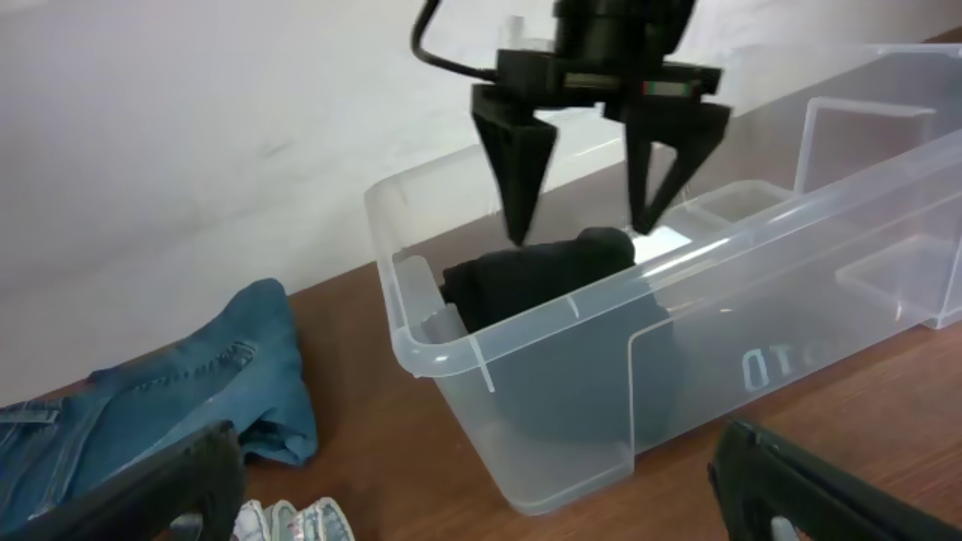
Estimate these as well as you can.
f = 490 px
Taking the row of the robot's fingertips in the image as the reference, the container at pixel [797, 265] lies above it.
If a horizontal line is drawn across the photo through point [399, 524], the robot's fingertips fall above it.
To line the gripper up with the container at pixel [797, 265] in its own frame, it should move 166 millimeters to the right and 37 millimeters down.
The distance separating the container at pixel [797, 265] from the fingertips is 234 millimeters.
